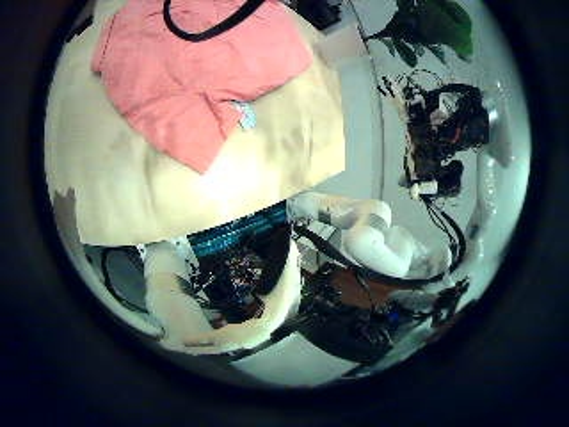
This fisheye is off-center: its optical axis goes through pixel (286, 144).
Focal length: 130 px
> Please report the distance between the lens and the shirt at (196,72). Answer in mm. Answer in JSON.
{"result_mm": 222}
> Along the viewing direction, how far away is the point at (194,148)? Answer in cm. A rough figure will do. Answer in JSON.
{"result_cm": 22}
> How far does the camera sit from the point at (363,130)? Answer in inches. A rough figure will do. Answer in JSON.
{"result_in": 40}
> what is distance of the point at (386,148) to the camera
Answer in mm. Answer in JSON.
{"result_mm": 894}
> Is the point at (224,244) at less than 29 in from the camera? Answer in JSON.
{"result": true}
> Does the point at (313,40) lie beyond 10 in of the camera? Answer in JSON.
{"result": true}
